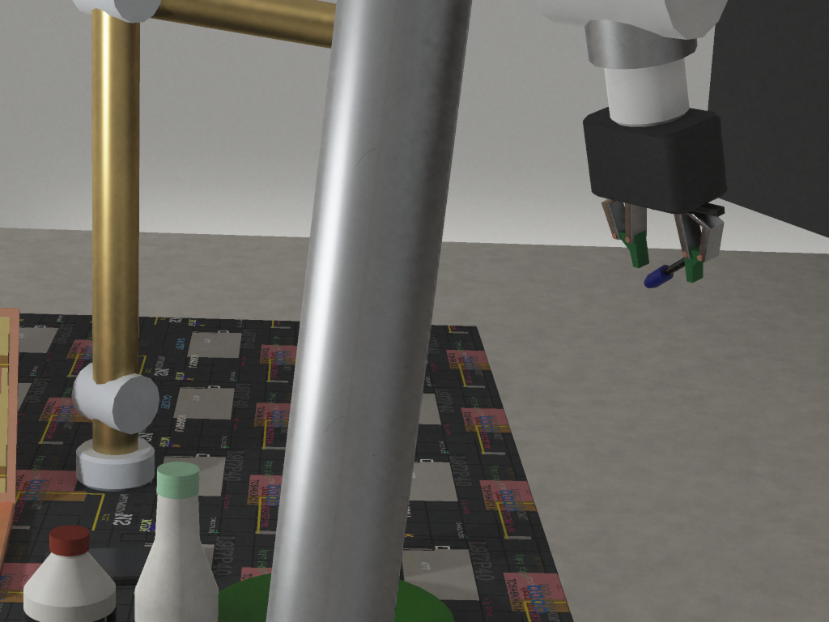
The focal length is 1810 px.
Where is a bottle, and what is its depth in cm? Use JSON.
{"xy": [70, 582], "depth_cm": 135.9}
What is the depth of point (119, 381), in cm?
184.4
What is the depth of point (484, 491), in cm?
191.6
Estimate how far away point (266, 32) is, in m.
1.84
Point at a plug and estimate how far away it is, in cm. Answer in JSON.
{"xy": [663, 274], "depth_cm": 139.7}
